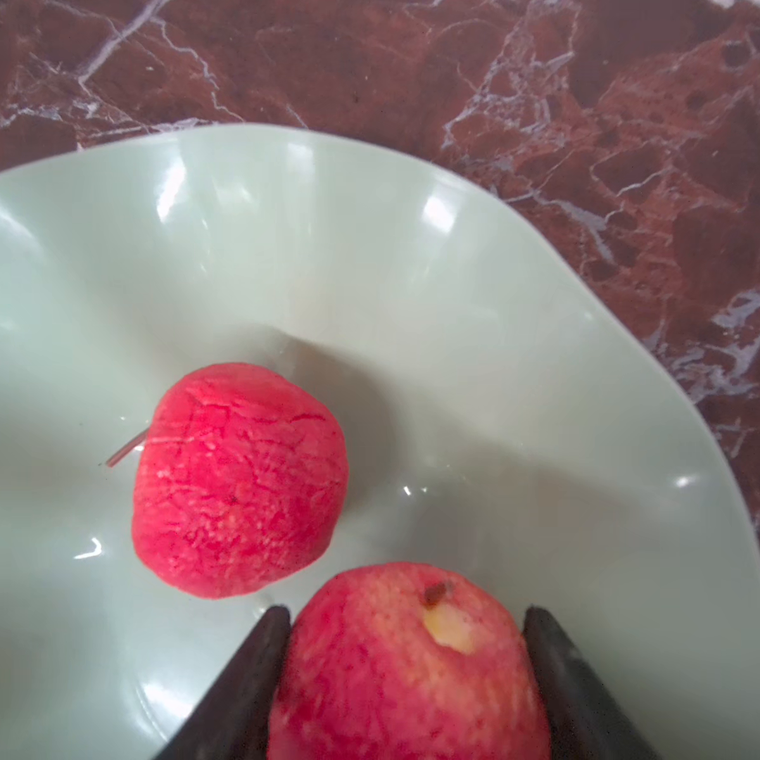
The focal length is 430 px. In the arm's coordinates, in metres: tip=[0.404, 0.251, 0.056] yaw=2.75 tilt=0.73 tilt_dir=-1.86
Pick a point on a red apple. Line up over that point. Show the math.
Red apple: pixel (405, 678)
Going straight down, the gripper lands at: (396, 626)
Error right in the picture ~ 0.003 m
Error up in the picture ~ -0.002 m
Picture right, in the arm's axes = (cos(yaw), sin(yaw)) = (cos(2.75), sin(2.75)) = (-0.924, 0.382)
Picture up, in the arm's axes = (-sin(yaw), cos(yaw)) = (-0.382, -0.924)
Move = error right * picture right + error up * picture up = 0.003 * (-0.924, 0.382) + (-0.002) * (-0.382, -0.924) = (-0.002, 0.003) m
New position = tip + move = (0.404, 0.251) + (-0.002, 0.003) = (0.402, 0.254) m
Distance to move = sqrt((-0.002)**2 + 0.003**2) = 0.004 m
Lined up before moving (within 0.02 m)? 0.004 < 0.02, so yes
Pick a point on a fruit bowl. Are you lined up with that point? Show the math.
Fruit bowl: pixel (6, 296)
Going straight down, the gripper lands at: (396, 626)
Error right in the picture ~ -0.101 m
Error up in the picture ~ 0.073 m
Picture right, in the arm's axes = (cos(yaw), sin(yaw)) = (cos(2.75), sin(2.75)) = (-0.924, 0.382)
Picture up, in the arm's axes = (-sin(yaw), cos(yaw)) = (-0.382, -0.924)
Move = error right * picture right + error up * picture up = -0.101 * (-0.924, 0.382) + 0.073 * (-0.382, -0.924) = (0.065, -0.106) m
New position = tip + move = (0.404, 0.251) + (0.065, -0.106) = (0.469, 0.145) m
Distance to move = sqrt(0.065**2 + (-0.106)**2) = 0.124 m
Lined up (within 0.02 m)? 0.124 >= 0.02, so no
